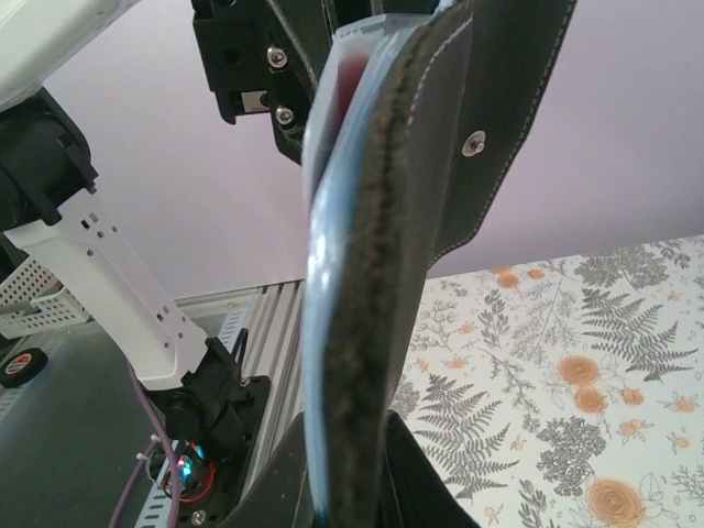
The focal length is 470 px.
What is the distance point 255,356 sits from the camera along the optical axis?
0.680m

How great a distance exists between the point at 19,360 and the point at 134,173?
0.406m

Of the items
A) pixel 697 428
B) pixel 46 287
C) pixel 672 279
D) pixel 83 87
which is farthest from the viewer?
pixel 46 287

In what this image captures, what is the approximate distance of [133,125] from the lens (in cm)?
66.6

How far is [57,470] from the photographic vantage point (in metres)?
0.602

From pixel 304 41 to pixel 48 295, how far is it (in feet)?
2.953

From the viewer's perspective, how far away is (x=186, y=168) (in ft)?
2.289

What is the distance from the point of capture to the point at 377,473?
63 mm

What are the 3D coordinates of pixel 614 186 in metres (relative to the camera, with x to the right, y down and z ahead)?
(0.358, -0.106, 0.648)

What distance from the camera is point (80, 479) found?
57.8 centimetres

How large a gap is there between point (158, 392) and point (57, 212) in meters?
0.199

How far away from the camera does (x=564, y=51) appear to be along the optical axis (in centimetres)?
55.4

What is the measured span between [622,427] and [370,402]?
48.8 centimetres

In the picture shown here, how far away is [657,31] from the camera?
0.534 meters

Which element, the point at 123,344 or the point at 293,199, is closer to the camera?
the point at 123,344

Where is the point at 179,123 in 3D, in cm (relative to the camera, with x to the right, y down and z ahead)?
(-24.1, -19.6, 65.7)

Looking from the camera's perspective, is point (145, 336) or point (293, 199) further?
point (293, 199)

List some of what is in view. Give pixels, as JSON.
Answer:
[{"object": "black cover", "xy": [393, 275]}]
